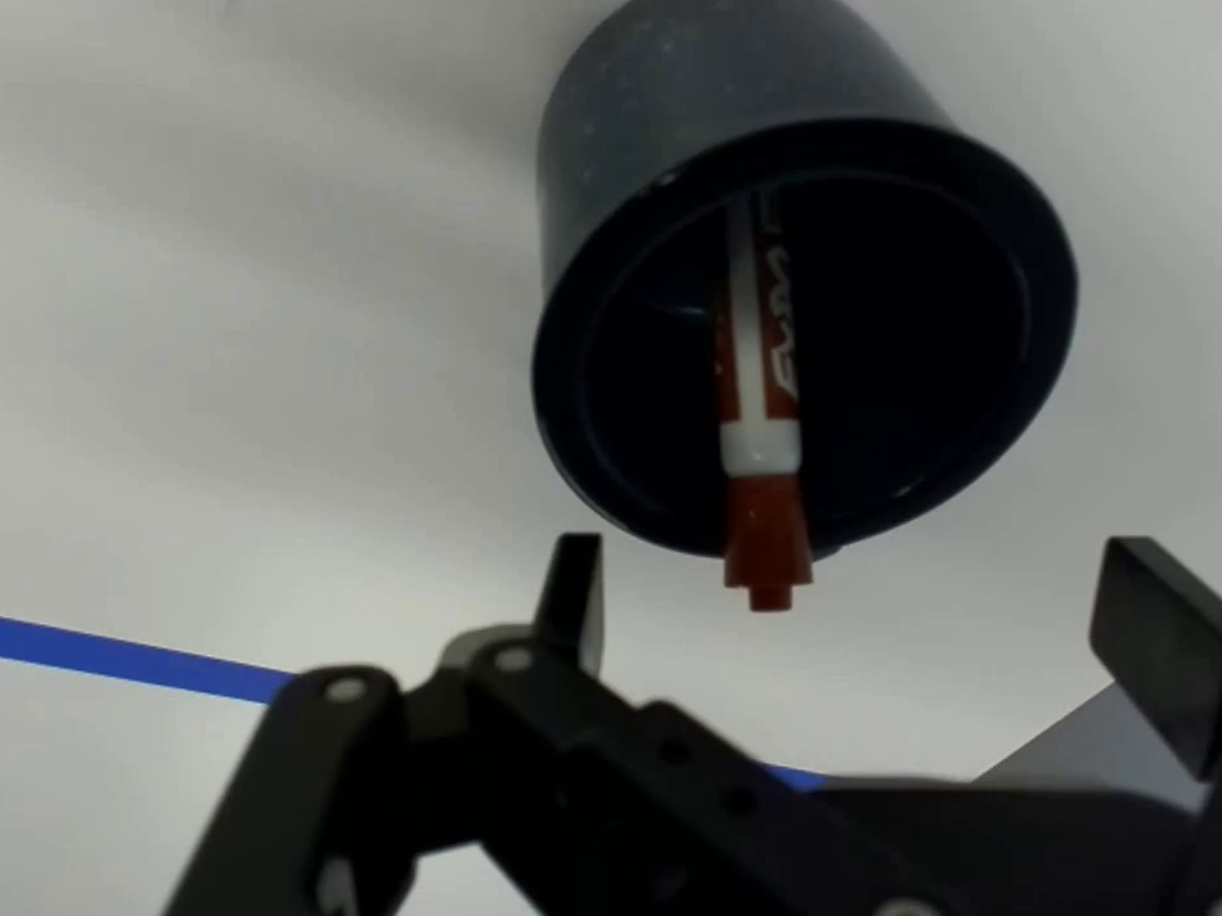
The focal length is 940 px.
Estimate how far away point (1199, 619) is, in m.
0.130
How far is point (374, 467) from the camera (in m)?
0.303
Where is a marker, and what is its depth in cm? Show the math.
Pixel: (768, 542)
Opposite edges: (718, 403), (798, 399)
Size in pixels = √((798 - 718)² + (403 - 399)²) = 80 px
Actual size ≈ 1.6 cm
Depth = focal length · actual size / size in pixels = 940 · 1.6 / 80 = 18.8 cm
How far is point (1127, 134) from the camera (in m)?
0.260
